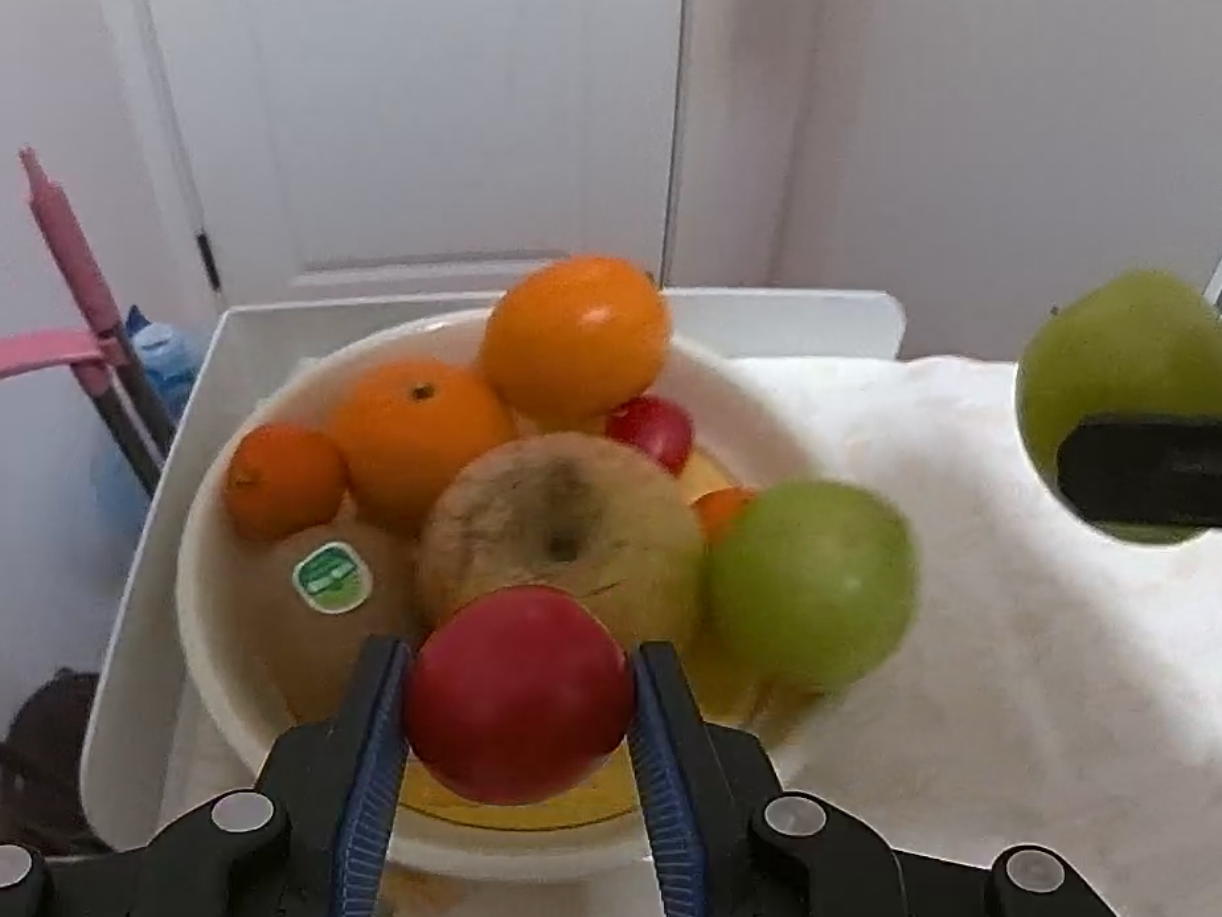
Prompt: Viewing this image upside down (turned, not mirrored), which side of the green apple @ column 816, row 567 is the red fruit @ column 515, row 698 on, right or left?
Response: right

Prompt: Which direction, left or right as seen by the camera, moves the green apple horizontally farther from the red fruit @ column 515, row 698?
Response: right

Prompt: Would the lens need a shorter focus distance for the green apple than for the red fruit @ column 515, row 698?
Response: no

Prompt: To get the green apple sharp after focusing on the red fruit @ column 515, row 698, would the focus have to move farther out?
Response: yes

